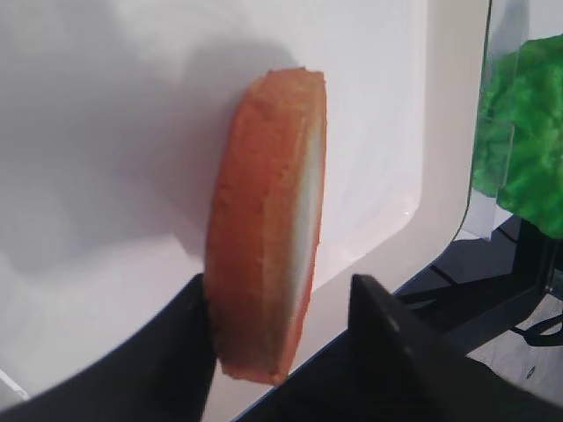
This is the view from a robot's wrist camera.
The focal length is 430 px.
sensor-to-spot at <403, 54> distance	19.4 centimeters
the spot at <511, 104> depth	23.1 centimeters
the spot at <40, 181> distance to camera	12.5 centimeters
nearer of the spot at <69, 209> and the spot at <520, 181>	the spot at <69, 209>
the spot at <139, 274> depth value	15.8 centimeters
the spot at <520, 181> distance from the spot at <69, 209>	23.6 centimeters
